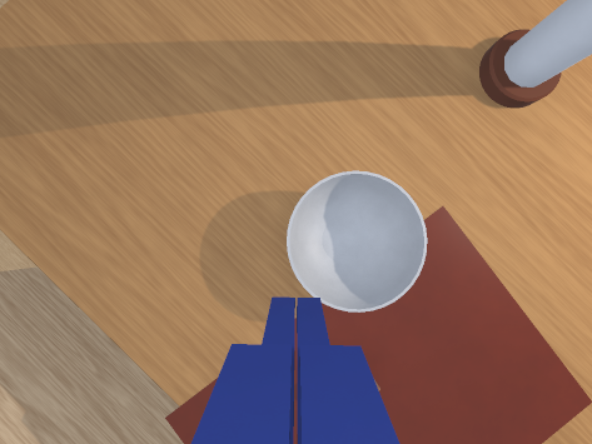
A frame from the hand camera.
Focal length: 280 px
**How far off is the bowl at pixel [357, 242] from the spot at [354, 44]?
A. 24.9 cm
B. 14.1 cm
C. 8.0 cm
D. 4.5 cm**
A.

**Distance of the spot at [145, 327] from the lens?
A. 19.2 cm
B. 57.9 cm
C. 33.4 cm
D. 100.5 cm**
C.

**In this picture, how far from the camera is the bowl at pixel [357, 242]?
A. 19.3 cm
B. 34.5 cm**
B.

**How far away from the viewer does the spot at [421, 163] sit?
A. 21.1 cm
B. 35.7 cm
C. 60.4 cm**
B.

